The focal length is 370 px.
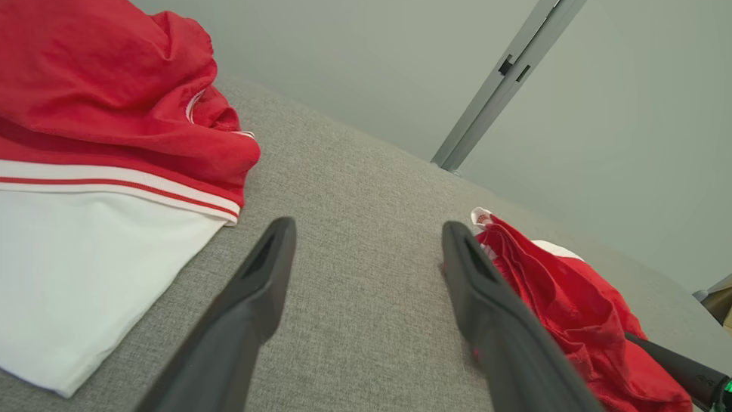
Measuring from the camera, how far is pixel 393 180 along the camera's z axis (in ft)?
1.168

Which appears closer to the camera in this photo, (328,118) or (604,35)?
(328,118)

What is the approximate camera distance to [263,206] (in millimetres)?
240

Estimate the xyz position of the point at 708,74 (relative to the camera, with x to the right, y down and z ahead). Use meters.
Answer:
(0.621, -0.239, 0.658)

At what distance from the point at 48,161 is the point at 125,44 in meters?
0.078

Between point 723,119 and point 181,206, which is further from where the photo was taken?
point 723,119

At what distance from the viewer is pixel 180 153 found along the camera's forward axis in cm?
20.2

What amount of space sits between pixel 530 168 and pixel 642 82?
24.4 cm

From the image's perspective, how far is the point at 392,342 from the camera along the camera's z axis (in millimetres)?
212

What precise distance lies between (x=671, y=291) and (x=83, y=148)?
2.299 feet

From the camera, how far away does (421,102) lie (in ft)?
2.263

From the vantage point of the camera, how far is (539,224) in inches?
17.63

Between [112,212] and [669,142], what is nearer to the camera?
[112,212]

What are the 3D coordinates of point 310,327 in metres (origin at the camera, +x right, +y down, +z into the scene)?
(-0.029, 0.065, 0.194)

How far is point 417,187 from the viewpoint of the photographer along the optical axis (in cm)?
36.8

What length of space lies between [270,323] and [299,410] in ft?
0.335

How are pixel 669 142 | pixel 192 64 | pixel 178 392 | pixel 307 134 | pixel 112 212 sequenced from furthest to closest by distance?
pixel 669 142 → pixel 307 134 → pixel 192 64 → pixel 112 212 → pixel 178 392

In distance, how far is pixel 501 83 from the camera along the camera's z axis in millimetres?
680

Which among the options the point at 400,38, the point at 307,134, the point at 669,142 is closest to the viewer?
the point at 307,134

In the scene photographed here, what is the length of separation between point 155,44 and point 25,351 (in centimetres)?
17.9

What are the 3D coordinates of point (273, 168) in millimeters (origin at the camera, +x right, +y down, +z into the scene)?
(-70, -28, 276)

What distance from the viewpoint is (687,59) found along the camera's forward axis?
64.6 cm

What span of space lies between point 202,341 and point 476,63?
2.238ft
